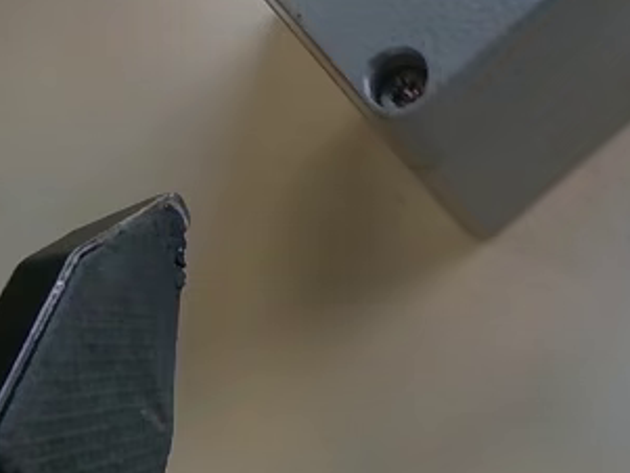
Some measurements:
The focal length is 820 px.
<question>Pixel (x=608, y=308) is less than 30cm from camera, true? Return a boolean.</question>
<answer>True</answer>
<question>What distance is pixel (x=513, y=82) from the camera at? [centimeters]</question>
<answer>~10.8cm.</answer>
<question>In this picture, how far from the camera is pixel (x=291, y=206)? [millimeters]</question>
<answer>~164mm.</answer>
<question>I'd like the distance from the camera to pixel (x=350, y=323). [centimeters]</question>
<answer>~15.3cm.</answer>
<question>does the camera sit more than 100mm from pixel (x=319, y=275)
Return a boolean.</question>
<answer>True</answer>
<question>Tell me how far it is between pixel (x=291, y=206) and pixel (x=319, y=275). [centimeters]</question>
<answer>~1.6cm.</answer>
